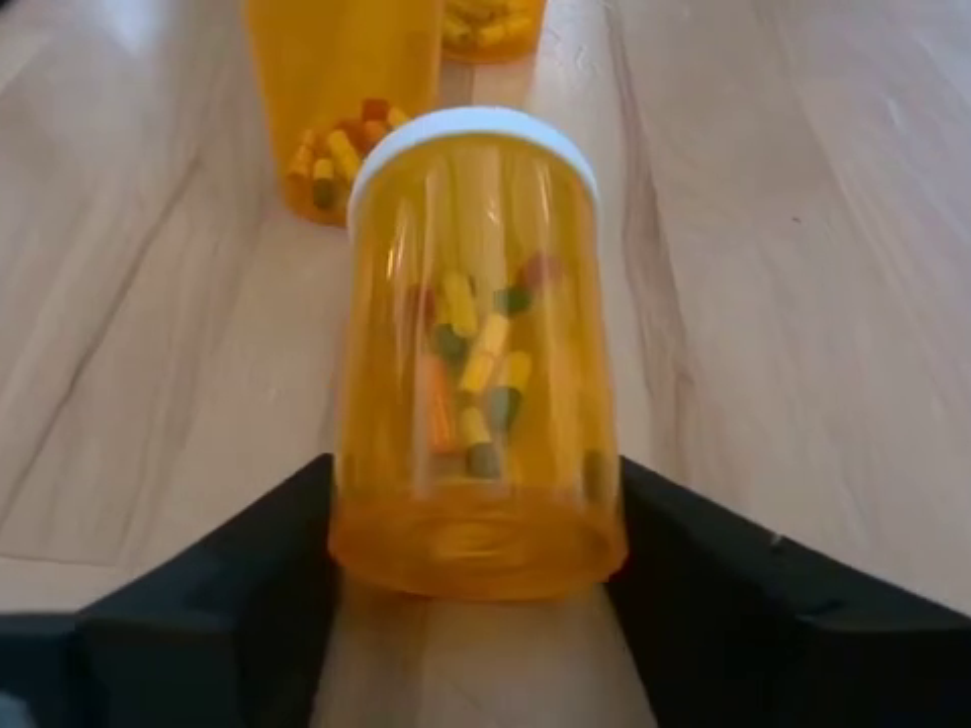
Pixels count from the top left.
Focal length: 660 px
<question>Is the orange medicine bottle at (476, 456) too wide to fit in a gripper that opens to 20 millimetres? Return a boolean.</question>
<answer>True</answer>
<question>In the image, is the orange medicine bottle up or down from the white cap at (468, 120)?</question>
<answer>Down.</answer>
